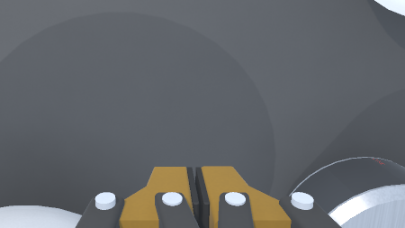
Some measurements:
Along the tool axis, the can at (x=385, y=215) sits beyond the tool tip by 4.0cm.
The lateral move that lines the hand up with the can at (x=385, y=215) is 8.7cm right.
